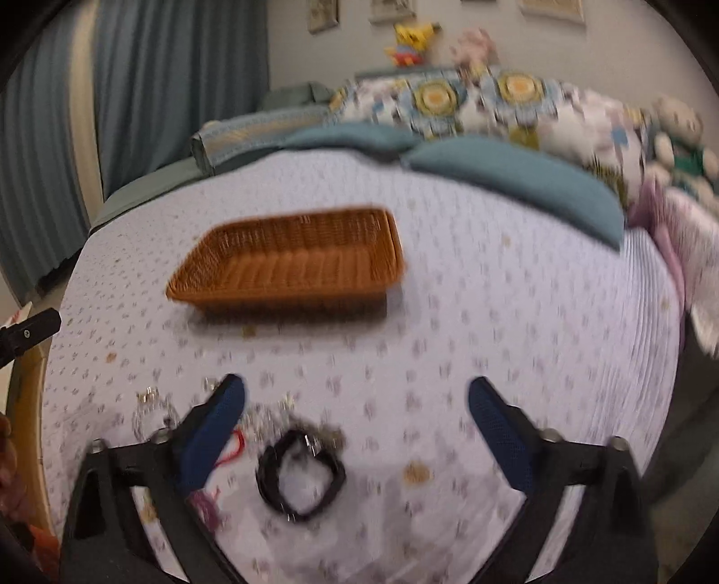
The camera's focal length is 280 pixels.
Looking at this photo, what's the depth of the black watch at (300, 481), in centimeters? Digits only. 17.6
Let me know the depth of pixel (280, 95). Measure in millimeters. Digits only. 1655
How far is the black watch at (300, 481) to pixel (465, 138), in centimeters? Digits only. 86.9
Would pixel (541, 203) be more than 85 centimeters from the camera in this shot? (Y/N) N
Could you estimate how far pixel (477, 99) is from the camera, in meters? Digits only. 0.688
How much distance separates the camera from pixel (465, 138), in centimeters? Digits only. 67.0
